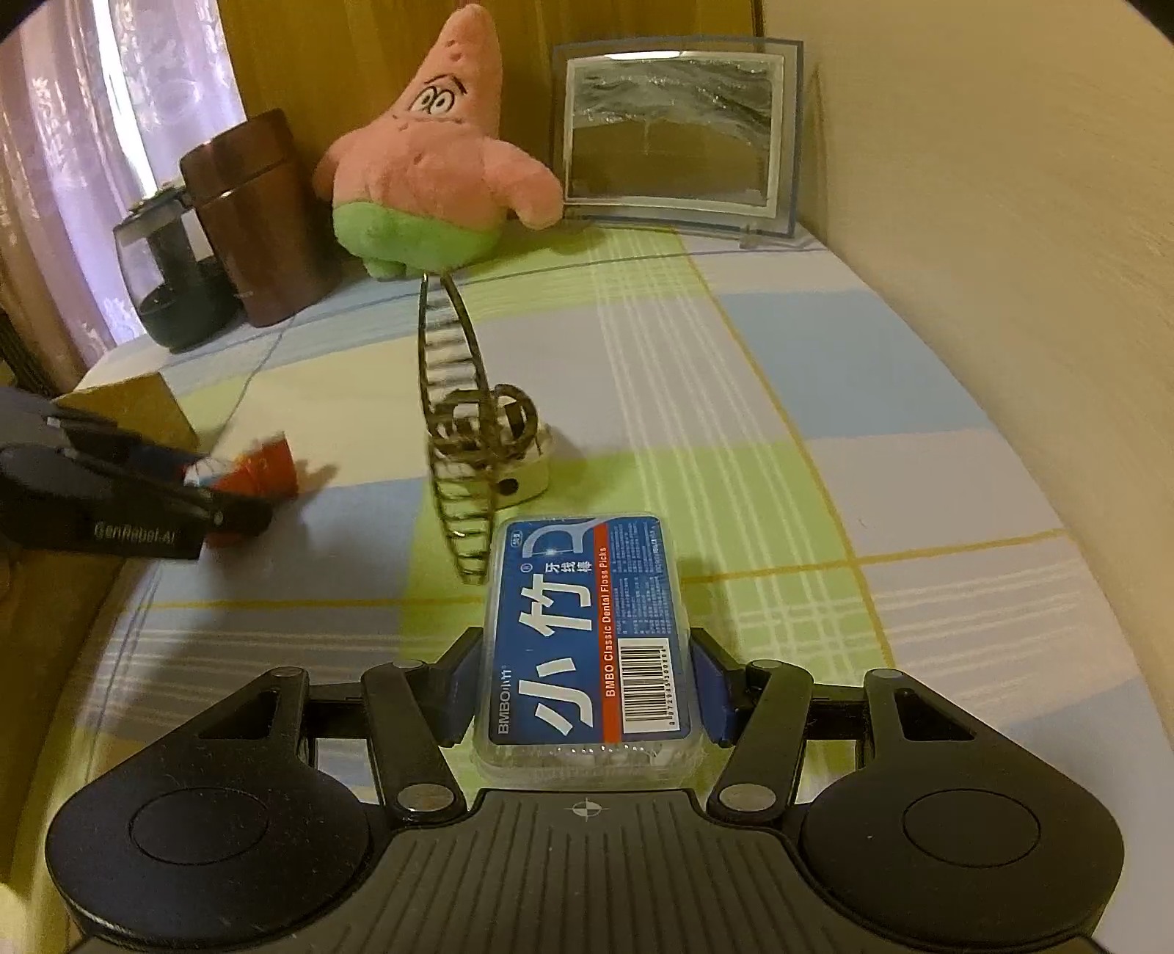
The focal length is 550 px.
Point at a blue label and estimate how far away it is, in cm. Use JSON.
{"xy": [585, 650], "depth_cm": 12.2}
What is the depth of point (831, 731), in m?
0.083
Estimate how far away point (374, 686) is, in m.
0.085
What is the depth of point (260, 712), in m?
0.073
